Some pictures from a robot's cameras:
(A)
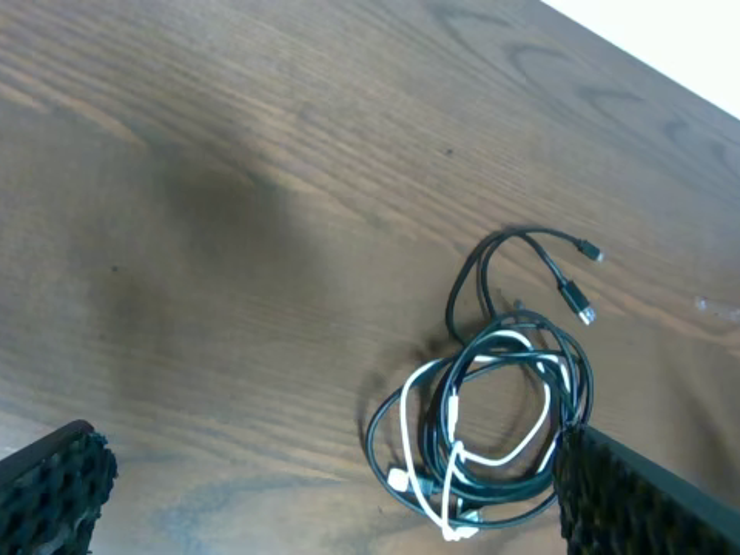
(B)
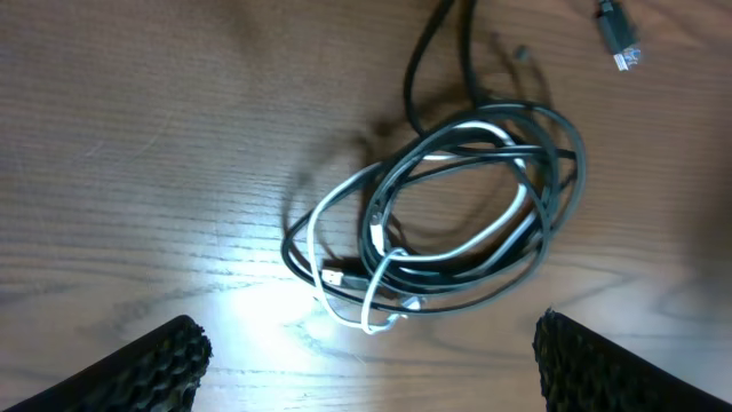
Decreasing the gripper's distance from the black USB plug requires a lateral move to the right.
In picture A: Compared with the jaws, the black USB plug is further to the right in the image.
